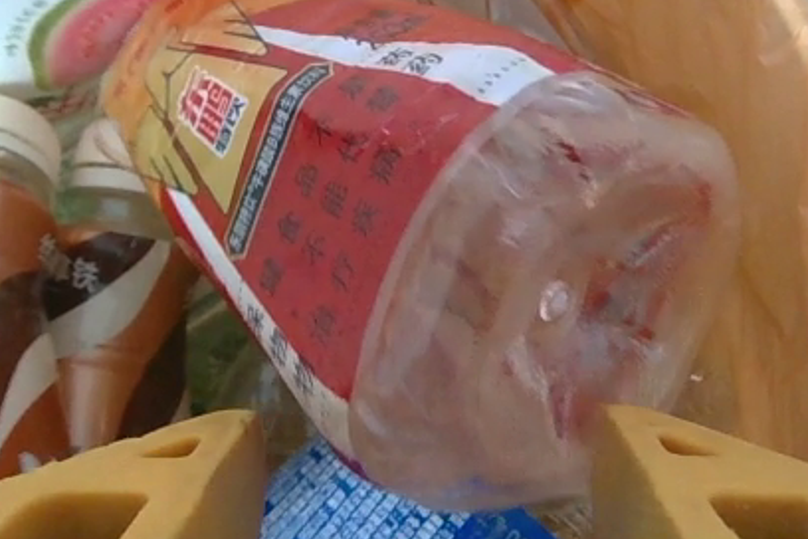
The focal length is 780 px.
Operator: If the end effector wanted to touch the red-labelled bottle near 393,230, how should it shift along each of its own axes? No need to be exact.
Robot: 0 cm to the left, 3 cm up and 1 cm forward to reach the red-labelled bottle near 393,230.
